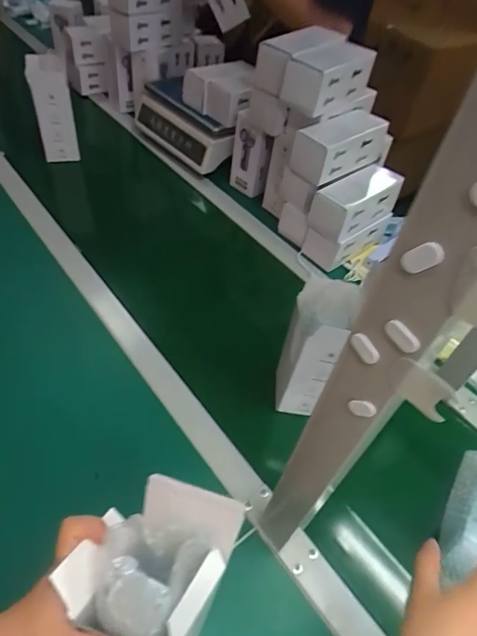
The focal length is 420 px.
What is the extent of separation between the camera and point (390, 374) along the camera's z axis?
0.223 m

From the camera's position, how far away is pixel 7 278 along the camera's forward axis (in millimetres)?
711

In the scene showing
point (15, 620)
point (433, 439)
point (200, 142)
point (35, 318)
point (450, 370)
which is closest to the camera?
point (15, 620)

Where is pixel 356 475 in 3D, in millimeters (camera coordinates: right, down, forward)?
(267, 356, 961)

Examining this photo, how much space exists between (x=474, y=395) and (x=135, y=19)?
1082 millimetres

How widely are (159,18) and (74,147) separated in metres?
0.411

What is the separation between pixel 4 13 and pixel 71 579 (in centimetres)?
188.8

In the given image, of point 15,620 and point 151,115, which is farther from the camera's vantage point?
point 151,115

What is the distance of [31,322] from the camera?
0.668 metres

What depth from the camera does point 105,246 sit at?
1.185 meters

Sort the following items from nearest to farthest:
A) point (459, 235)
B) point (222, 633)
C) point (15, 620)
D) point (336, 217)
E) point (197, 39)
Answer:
point (459, 235) < point (15, 620) < point (222, 633) < point (336, 217) < point (197, 39)

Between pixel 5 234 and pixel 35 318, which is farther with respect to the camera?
pixel 5 234

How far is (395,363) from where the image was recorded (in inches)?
8.49

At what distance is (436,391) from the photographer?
0.205 meters

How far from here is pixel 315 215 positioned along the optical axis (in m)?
0.768

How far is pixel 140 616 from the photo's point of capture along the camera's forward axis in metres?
0.273

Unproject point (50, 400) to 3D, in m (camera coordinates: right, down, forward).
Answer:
(-0.264, 0.116, 0.594)

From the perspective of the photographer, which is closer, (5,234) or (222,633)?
(222,633)

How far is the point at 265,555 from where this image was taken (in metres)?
0.482

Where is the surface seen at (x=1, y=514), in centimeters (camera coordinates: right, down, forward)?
(-30.1, 24.9, 53.9)

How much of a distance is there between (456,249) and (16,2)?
184.9 centimetres

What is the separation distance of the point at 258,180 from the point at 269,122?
15.4 centimetres

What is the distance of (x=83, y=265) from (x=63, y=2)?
0.944m
